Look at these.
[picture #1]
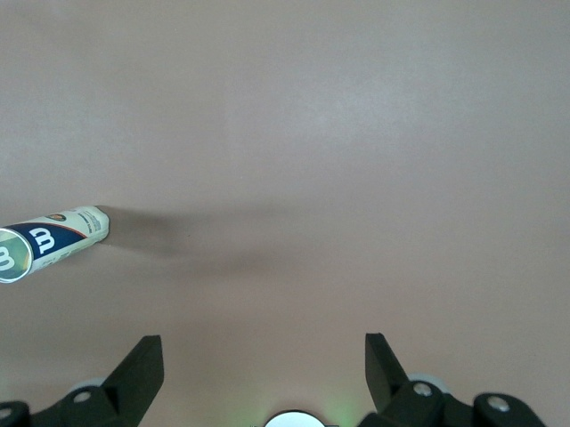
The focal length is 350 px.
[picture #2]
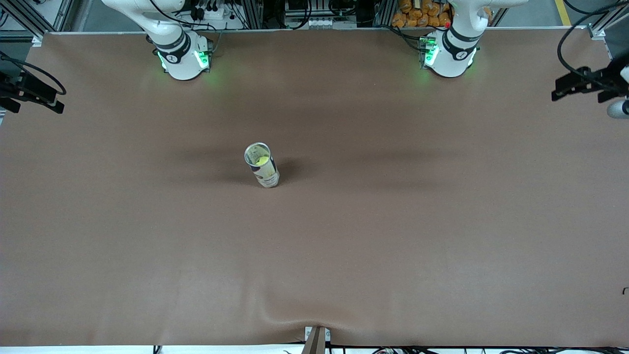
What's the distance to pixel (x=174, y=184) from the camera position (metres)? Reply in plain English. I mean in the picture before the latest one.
Around 0.640 m.

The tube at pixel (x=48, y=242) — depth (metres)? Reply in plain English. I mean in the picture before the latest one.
It's roughly 0.489 m from the lens.

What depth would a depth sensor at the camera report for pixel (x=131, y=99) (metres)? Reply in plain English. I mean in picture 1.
Approximately 0.616 m.

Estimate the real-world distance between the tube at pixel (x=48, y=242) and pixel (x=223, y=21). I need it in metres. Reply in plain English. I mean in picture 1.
Best guess: 0.449 m.

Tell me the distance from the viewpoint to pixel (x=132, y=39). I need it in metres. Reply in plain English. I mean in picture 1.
It's about 0.598 m away.

